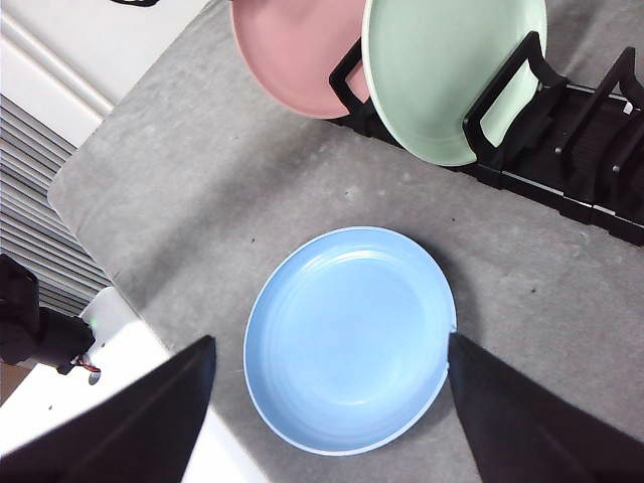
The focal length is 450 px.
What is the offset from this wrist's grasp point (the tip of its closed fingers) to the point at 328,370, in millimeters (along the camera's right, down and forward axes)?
(-2, 84, 272)

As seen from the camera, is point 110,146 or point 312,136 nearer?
point 312,136

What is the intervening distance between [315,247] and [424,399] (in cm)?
17.3

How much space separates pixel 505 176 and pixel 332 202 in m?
0.18

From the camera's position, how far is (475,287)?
383mm

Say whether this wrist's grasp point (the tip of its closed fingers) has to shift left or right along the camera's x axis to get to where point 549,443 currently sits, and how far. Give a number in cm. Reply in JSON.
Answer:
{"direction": "right", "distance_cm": 3.4}

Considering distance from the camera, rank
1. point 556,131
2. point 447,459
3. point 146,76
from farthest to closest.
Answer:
point 146,76
point 556,131
point 447,459

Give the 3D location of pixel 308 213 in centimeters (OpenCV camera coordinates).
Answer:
(-2.4, -2.9, 50.3)

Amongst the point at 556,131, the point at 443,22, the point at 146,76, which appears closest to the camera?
the point at 443,22

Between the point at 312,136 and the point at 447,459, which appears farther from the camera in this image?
the point at 312,136

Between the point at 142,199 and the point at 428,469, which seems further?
the point at 142,199

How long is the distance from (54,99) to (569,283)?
148.2 centimetres

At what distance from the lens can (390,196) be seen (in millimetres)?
465

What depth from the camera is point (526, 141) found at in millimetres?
407

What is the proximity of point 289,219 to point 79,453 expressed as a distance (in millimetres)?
444

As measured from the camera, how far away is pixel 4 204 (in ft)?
4.49

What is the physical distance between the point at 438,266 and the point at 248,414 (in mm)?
222

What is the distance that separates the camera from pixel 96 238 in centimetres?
66.0

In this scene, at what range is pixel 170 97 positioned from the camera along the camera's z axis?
2.473ft

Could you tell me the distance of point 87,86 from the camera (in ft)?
4.56

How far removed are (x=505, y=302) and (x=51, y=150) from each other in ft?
4.85

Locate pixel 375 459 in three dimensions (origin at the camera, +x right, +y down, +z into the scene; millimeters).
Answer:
(36, 171, 355)

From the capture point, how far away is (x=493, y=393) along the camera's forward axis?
9.2 cm

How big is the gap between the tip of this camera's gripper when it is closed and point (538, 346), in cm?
27.2

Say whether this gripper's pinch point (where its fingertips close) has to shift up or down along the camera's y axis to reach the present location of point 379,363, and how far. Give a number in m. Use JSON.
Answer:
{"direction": "down", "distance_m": 0.073}

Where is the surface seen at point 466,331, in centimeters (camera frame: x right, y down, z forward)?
(11.1, 7.4, 37.0)

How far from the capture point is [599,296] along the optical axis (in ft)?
1.11
